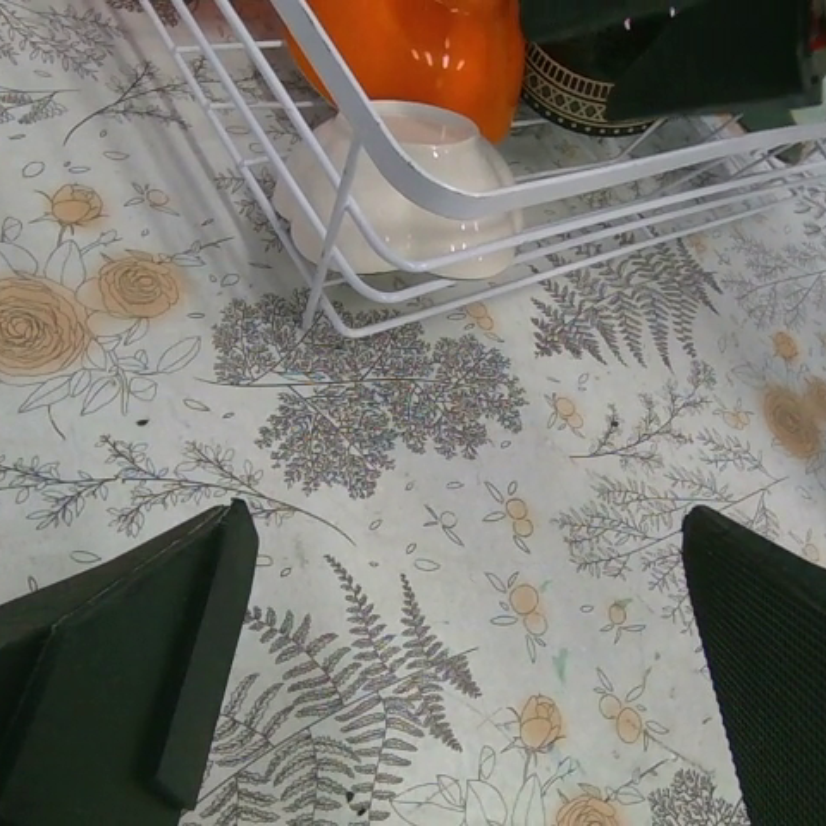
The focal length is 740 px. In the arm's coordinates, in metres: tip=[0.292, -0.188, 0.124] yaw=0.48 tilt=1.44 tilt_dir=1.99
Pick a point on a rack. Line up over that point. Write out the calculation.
Rack: pixel (594, 179)
Spot straight below the gripper: (306, 647)
Error right in the image ≈ 0.042 m
Error up in the image ≈ 0.120 m
Image right, in the arm's axes = (cos(yaw), sin(yaw)) = (cos(0.48), sin(0.48)) = (0.887, 0.462)
Image up, in the arm's axes = (-sin(yaw), cos(yaw)) = (-0.462, 0.887)
Move = error right × image right + error up × image up = 0.042 × (0.887, 0.462) + 0.120 × (-0.462, 0.887) = (-0.018, 0.126) m
Goal = tip + move = (0.292, -0.188) + (-0.018, 0.126) = (0.274, -0.062) m
Distance to move = √((-0.018)² + 0.126²) = 0.127 m
Lined up before the move (within 0.02 m)? 0.127 ≥ 0.02, so no
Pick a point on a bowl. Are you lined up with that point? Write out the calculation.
Bowl: pixel (441, 141)
Spot straight below the gripper: (306, 647)
Error right in the image ≈ 0.005 m
Error up in the image ≈ 0.155 m
Image right, in the arm's axes = (cos(yaw), sin(yaw)) = (cos(0.48), sin(0.48)) = (0.887, 0.462)
Image up, in the arm's axes = (-sin(yaw), cos(yaw)) = (-0.462, 0.887)
Move = error right × image right + error up × image up = 0.005 × (0.887, 0.462) + 0.155 × (-0.462, 0.887) = (-0.067, 0.140) m
Goal = tip + move = (0.292, -0.188) + (-0.067, 0.140) = (0.225, -0.048) m
Distance to move = √((-0.067)² + 0.140²) = 0.155 m
Lined up (within 0.02 m)? 0.155 ≥ 0.02, so no
